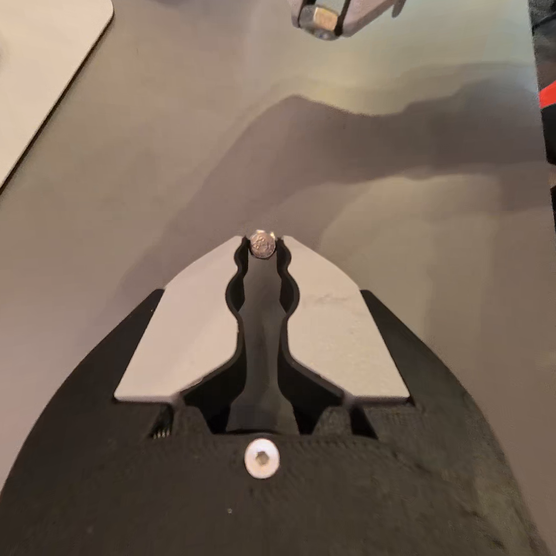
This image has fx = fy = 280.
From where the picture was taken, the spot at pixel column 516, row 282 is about 212 millimetres away.
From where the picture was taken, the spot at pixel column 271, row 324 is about 164 millimetres away.
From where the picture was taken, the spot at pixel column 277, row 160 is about 198 millimetres away.
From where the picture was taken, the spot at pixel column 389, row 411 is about 63 millimetres away.
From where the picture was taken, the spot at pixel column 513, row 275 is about 213 millimetres away.
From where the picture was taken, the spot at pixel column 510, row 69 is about 293 millimetres away.
